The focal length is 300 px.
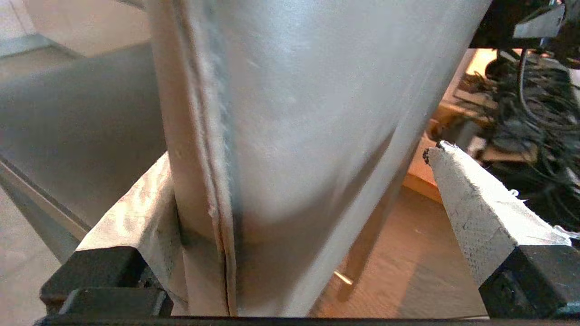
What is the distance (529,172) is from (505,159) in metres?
0.064

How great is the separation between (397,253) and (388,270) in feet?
0.236

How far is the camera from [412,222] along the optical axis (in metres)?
1.001

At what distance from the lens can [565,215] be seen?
29.19 inches

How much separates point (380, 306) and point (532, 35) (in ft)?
2.227

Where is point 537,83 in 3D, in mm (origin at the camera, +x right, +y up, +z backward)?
(737, 253, -874)

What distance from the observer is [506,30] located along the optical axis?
30.2 centimetres

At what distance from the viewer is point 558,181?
0.746 m

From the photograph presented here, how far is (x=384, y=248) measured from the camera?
903 mm

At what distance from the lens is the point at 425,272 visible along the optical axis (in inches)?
33.96

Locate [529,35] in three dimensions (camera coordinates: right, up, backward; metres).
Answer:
(0.252, 0.140, -0.307)

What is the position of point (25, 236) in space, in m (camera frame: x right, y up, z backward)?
(-0.709, -0.182, -0.770)

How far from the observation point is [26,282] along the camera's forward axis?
0.686 m

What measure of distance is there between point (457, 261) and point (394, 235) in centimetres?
20.3

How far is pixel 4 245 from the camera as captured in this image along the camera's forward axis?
2.443 feet

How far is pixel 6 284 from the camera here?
2.225ft

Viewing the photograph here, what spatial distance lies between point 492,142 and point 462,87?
0.833 feet
